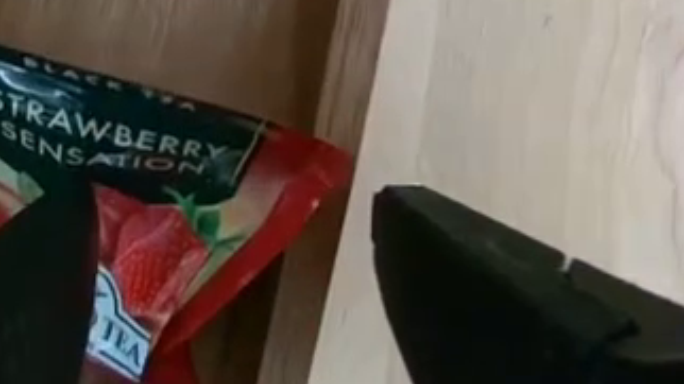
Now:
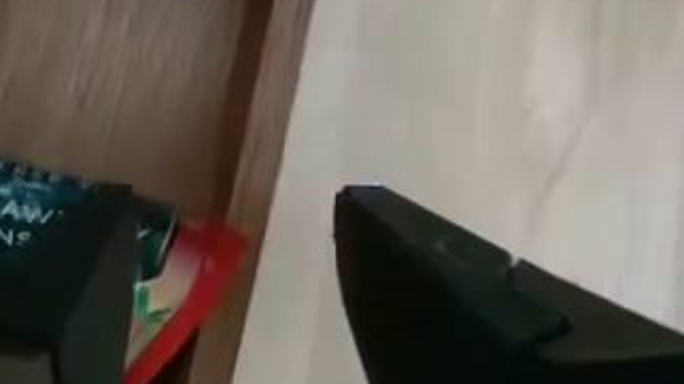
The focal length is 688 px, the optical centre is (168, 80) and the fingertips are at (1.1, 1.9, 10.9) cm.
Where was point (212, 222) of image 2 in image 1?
[296, 131]
